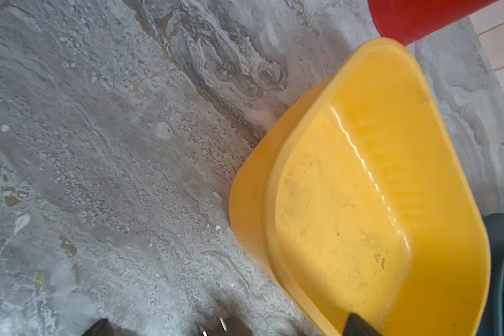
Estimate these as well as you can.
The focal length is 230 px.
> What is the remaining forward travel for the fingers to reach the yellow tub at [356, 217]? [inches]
Approximately 4.9 inches.
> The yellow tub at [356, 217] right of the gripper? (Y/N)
Y
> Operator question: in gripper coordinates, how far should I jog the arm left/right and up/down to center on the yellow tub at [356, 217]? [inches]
Right by 4.8 inches; down by 1.2 inches.
